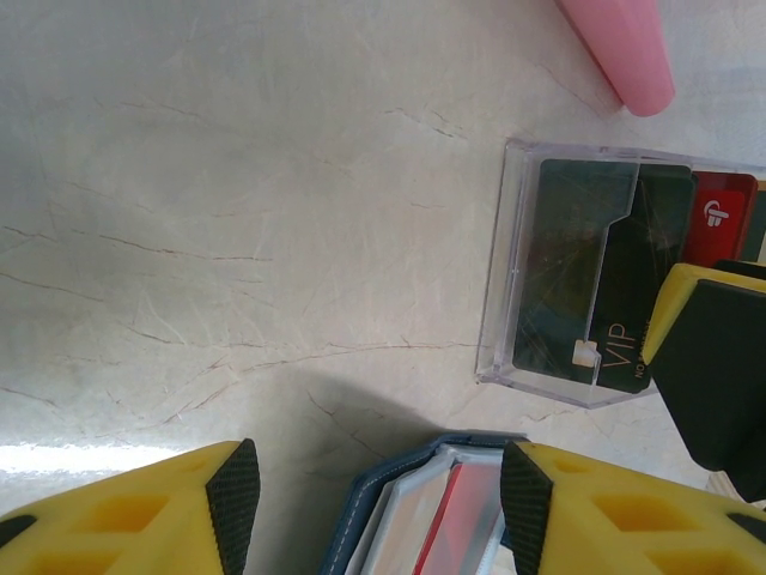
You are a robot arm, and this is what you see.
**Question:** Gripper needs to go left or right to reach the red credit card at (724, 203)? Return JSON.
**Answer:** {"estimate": "right"}

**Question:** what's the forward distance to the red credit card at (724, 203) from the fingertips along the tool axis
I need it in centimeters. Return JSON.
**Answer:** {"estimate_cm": 10.9}

